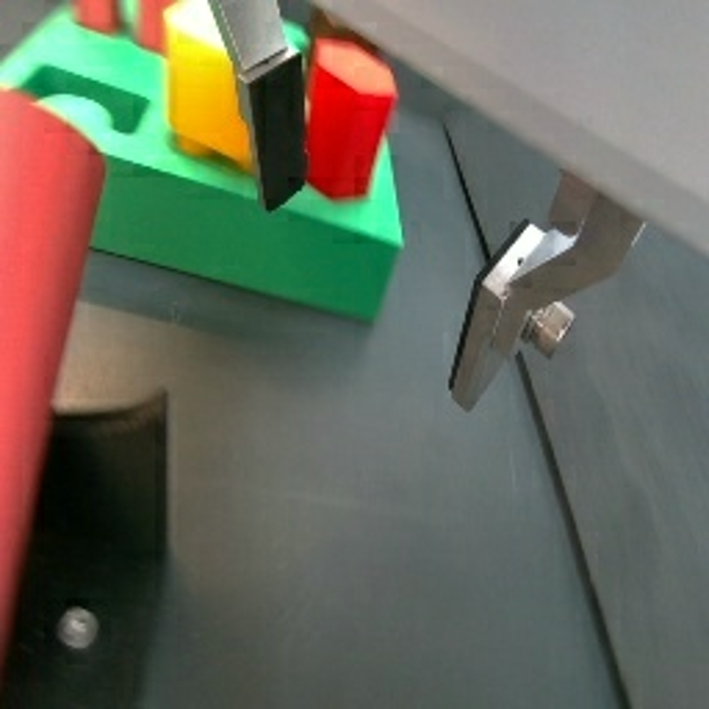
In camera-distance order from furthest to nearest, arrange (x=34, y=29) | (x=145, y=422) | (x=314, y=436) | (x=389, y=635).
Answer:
(x=34, y=29) > (x=314, y=436) > (x=389, y=635) > (x=145, y=422)

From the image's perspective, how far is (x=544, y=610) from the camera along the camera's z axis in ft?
0.701

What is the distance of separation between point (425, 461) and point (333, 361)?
0.226ft

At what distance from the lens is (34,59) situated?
0.802ft

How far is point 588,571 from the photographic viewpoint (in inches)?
9.20

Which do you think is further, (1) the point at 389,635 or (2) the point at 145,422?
(1) the point at 389,635

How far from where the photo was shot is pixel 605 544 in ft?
0.739

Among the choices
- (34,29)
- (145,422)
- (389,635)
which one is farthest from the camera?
(34,29)

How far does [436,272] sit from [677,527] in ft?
0.645

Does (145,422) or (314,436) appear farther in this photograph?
(314,436)

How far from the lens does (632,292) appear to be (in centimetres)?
28.1

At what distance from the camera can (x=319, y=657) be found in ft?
0.567

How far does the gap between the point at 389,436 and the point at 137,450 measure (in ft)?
0.466

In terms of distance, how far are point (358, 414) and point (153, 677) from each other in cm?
13.4

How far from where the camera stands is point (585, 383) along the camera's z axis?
0.271 metres

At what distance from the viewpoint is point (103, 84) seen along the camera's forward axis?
25.4cm

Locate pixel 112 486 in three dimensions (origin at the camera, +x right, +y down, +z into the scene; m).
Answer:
(-0.078, 0.033, 0.142)

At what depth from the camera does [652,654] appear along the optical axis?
0.195 m

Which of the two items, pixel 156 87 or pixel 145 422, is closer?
pixel 145 422

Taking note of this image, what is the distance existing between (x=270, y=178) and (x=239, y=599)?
125mm

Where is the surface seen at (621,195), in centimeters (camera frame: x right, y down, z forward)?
(4.2, -1.8, 6.6)

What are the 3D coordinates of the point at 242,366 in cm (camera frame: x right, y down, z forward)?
(-5.7, 0.5, 23.8)

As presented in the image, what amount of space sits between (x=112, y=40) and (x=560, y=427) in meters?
0.347
